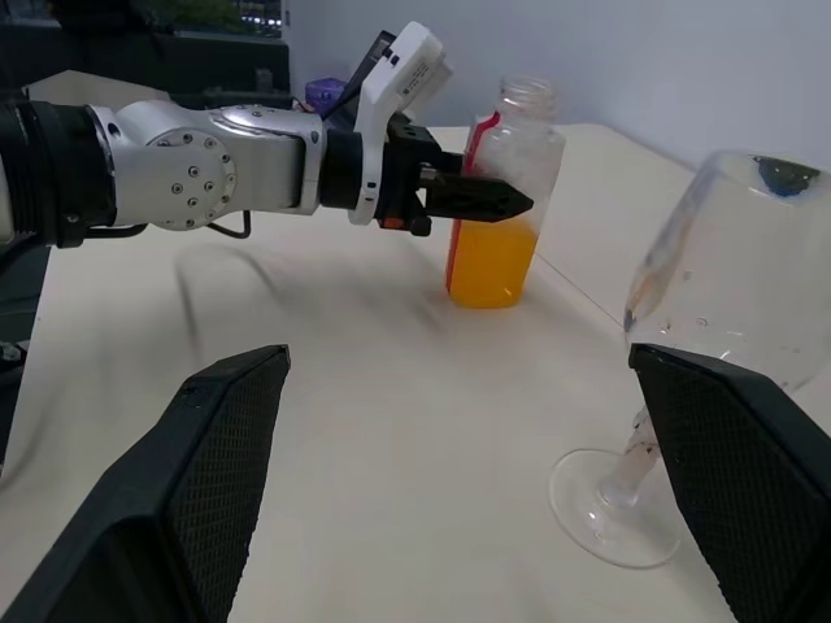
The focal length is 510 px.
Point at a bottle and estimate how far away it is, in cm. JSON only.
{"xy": [514, 146], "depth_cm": 31.1}
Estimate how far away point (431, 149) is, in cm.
31.2
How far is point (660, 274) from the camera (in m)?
0.187
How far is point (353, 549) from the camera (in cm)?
22.3
